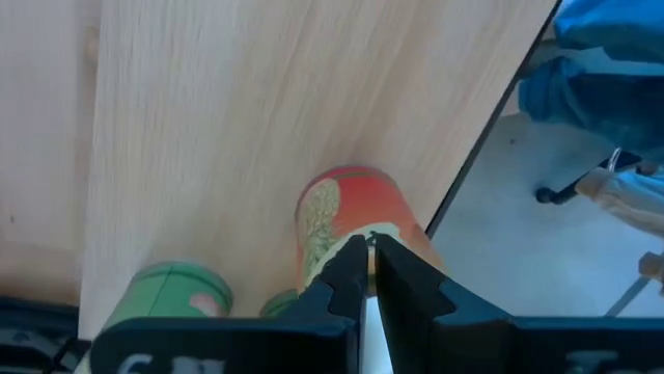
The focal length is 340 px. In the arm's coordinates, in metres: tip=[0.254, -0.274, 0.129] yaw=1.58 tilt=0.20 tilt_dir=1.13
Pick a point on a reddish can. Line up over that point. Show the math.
Reddish can: pixel (348, 224)
Going straight down, the gripper lands at: (324, 157)
Error right in the picture ≈ 0.001 m
Error up in the picture ≈ -0.010 m
Picture right, in the arm's axes = (cos(yaw), sin(yaw)) = (cos(1.58), sin(1.58)) = (-0.009, 1.000)
Picture up, in the arm's axes = (-sin(yaw), cos(yaw)) = (-1.000, -0.009)
Move = error right * picture right + error up * picture up = 0.001 * (-0.009, 1.000) + (-0.010) * (-1.000, -0.009) = (0.010, 0.001) m
Goal = tip + move = (0.254, -0.274) + (0.010, 0.001) = (0.264, -0.273) m
Distance to move = sqrt(0.010^2 + 0.001^2) = 0.010 m
Lined up already (within 0.02 m)? 0.010 < 0.02, so yes
